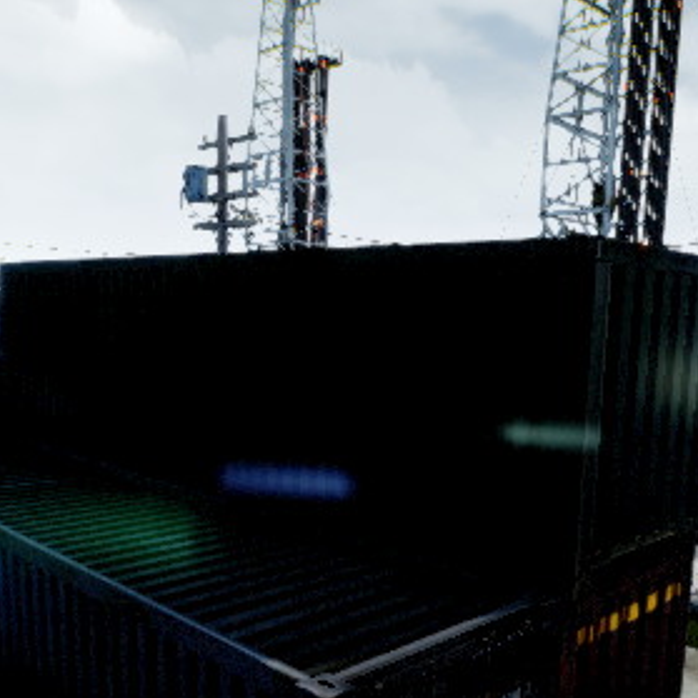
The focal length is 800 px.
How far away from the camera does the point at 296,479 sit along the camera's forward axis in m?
9.29

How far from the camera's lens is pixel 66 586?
7478 mm

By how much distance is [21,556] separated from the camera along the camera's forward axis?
8.16 meters

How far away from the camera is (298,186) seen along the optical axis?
65485 mm

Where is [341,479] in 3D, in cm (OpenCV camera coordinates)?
(-7, 147, 867)

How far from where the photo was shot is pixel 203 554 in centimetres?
808

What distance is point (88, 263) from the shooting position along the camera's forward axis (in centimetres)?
1285

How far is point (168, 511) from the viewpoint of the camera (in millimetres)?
9843

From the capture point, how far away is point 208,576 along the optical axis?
7.38 m

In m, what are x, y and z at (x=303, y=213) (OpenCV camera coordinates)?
(-3.52, -10.81, 70.82)

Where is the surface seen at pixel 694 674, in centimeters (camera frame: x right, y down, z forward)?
(533, 506, 1135)

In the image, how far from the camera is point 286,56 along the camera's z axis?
7015 cm
